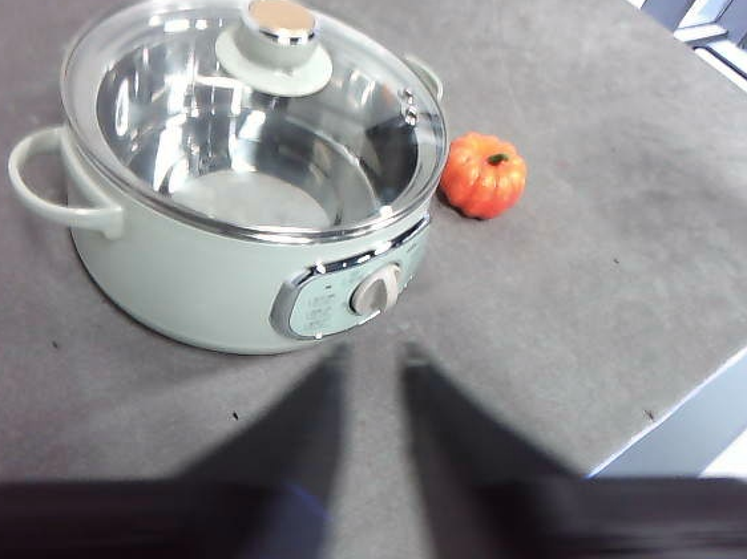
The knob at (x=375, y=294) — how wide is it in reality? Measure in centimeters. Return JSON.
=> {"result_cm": 3.6}
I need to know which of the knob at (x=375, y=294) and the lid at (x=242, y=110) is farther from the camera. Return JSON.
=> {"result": "lid"}
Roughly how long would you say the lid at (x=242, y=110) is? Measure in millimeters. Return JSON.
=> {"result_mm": 236}
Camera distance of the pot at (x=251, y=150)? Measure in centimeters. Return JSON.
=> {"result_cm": 51.1}
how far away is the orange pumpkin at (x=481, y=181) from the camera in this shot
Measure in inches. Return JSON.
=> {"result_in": 21.4}
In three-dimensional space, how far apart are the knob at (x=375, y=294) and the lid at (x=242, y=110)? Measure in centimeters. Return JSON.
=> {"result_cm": 20.4}
